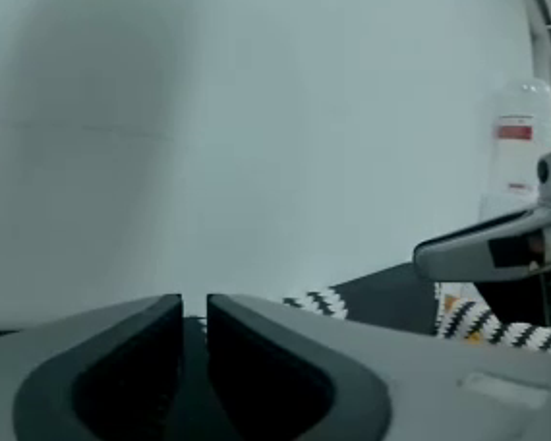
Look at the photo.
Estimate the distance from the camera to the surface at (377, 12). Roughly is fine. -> 59 cm
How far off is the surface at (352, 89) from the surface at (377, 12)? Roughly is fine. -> 23 cm
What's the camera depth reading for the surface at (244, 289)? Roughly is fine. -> 52 cm
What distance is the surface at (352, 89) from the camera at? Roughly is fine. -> 58 cm
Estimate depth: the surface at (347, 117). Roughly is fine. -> 58 cm
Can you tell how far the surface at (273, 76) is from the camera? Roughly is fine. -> 45 cm
